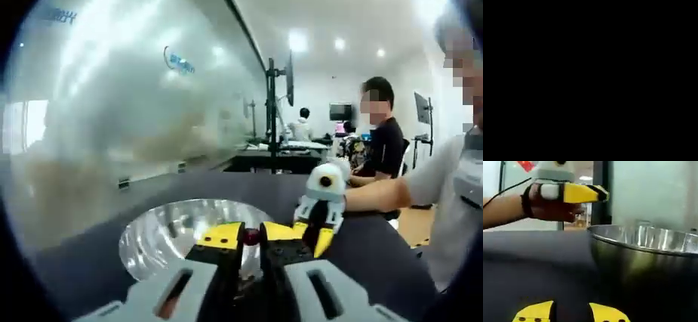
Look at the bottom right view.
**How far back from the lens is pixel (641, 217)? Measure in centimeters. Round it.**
71 cm

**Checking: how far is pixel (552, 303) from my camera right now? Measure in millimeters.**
102 mm

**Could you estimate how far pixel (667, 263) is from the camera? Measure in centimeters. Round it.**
12 cm

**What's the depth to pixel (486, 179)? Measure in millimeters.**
1491 mm

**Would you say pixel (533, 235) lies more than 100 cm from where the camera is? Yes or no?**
no

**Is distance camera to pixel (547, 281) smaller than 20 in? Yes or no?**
yes

